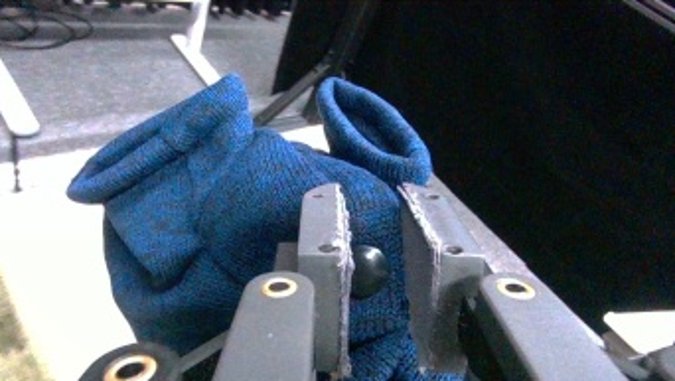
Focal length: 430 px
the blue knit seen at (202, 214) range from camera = 146 mm
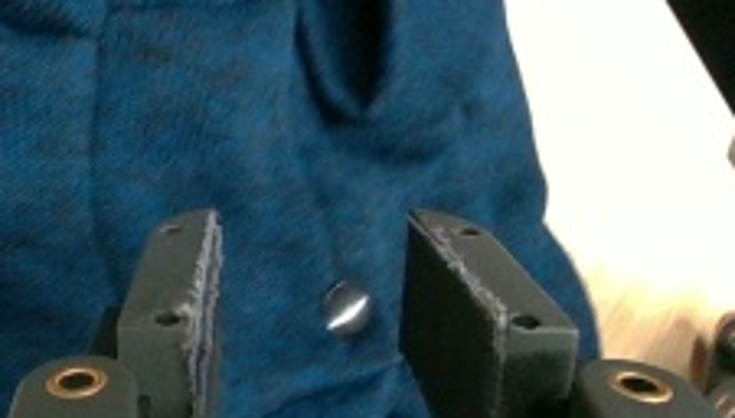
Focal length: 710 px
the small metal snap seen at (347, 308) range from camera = 178 mm
